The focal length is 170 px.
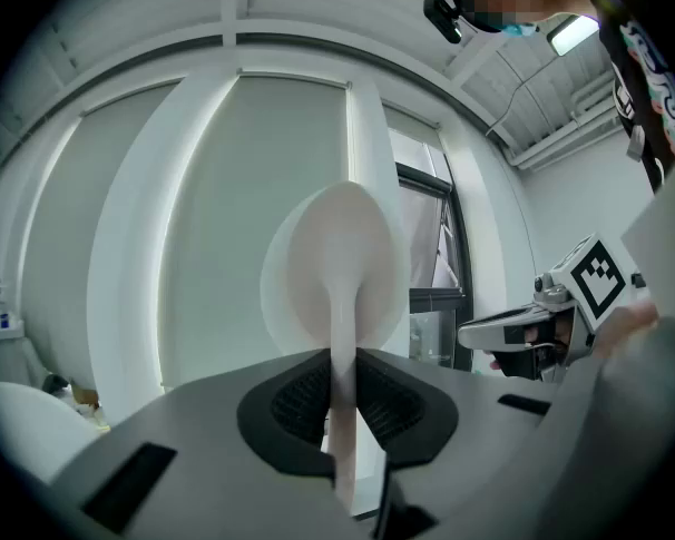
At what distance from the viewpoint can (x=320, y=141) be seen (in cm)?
79.4

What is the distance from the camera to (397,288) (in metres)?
0.12

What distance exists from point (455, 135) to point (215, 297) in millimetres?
2009

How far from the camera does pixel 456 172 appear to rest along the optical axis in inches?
43.12

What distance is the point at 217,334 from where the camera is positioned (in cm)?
56.0

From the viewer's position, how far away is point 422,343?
115.9 centimetres

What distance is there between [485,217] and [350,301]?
4.460ft

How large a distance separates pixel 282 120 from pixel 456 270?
1.55m

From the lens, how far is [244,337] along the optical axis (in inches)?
23.14

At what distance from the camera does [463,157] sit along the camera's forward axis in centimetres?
100.2

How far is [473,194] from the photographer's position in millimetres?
975

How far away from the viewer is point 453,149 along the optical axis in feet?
3.52

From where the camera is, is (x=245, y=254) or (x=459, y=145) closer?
(x=245, y=254)

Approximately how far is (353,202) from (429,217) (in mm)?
1455

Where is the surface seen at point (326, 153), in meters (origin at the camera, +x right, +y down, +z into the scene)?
(-0.061, -0.627, 0.795)

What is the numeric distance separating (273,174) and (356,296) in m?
0.82

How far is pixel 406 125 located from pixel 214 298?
177.0cm

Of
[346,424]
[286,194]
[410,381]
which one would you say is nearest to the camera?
[410,381]

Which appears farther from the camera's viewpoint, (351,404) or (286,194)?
(286,194)

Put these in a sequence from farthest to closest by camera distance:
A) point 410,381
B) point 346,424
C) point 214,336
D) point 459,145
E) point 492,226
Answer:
point 459,145, point 492,226, point 214,336, point 346,424, point 410,381

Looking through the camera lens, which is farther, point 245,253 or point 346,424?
point 245,253

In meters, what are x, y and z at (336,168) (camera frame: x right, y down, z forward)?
(-0.006, -0.527, 0.795)

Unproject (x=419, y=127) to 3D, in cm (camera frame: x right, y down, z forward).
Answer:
(71.6, -127.6, 113.3)
